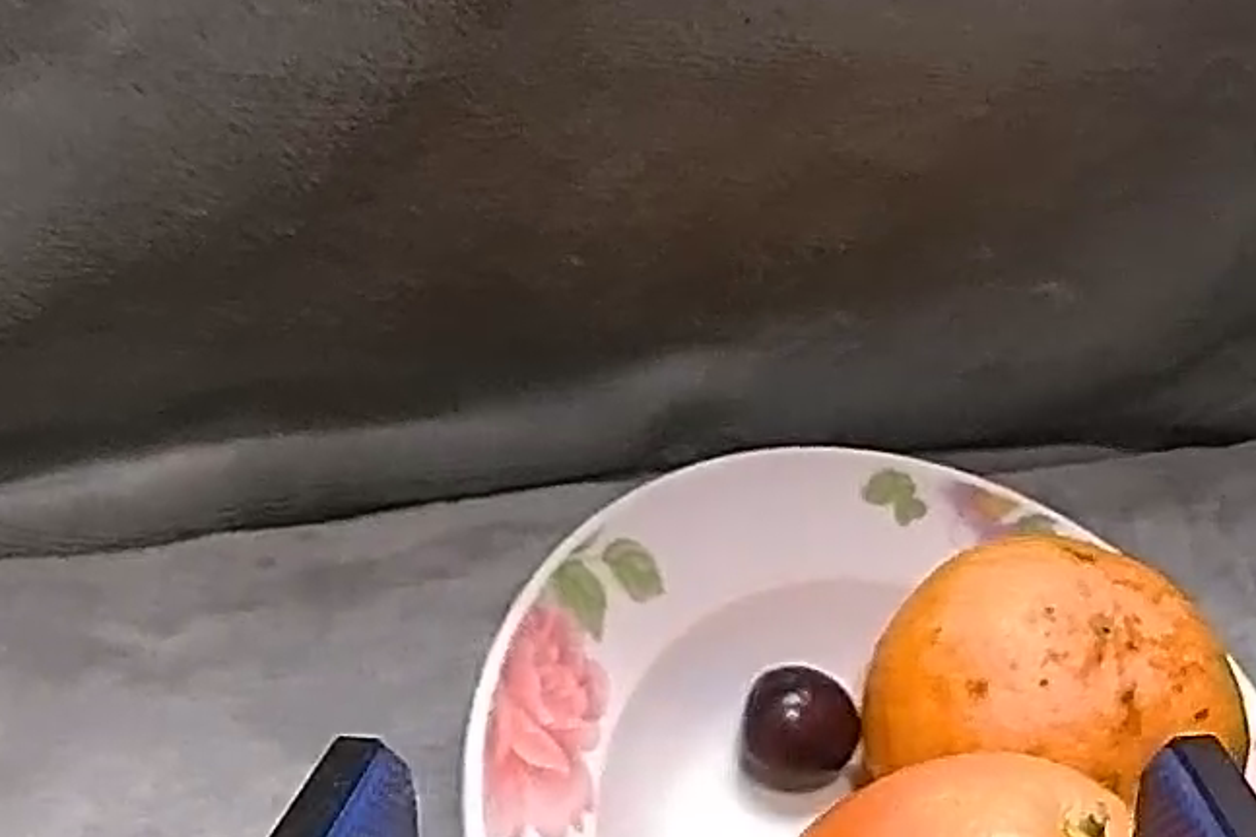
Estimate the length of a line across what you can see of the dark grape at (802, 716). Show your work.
Physical span ≈ 2.5 cm
Edges: (793, 793), (808, 666)
Apparent span = sqrt((808 - 793)^2 + (793 - 666)^2) = 128 px
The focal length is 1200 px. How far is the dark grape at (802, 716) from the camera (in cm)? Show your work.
Depth = focal length * physical span / apparent span = 1200 * 2.5 / 128 = 23.4 cm
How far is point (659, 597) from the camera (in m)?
0.22
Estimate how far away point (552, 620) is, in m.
0.20
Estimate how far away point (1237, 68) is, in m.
0.25
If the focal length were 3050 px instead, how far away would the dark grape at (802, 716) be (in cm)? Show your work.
Depth = focal length * physical span / apparent span = 3050 * 2.5 / 128 = 59.6 cm
